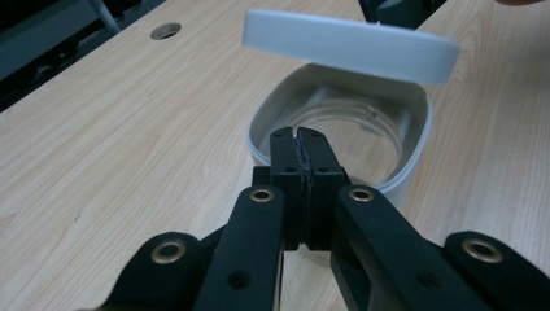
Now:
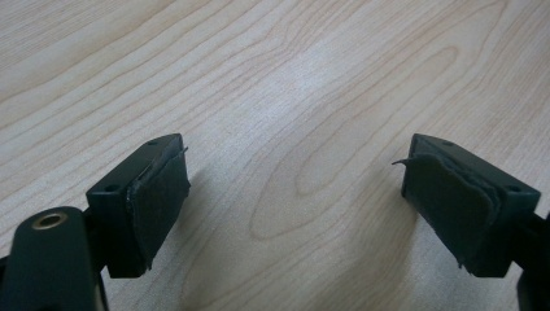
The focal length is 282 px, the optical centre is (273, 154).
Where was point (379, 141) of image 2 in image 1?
out of view
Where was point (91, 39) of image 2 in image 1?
out of view
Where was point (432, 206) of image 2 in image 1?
on the gripper
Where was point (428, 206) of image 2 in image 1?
on the gripper
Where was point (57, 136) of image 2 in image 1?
out of view
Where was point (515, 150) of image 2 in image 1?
out of view
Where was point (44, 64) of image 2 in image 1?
out of view
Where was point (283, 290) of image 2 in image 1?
out of view
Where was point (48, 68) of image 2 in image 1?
out of view
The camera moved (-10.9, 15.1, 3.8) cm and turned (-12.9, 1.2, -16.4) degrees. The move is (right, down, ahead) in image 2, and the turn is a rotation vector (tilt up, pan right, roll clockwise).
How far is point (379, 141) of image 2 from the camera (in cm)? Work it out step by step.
In image 1: out of view, so can't triangulate
Depth: about 11.1 cm
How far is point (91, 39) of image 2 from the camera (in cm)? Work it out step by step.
In image 1: out of view, so can't triangulate
Depth: about 13.3 cm
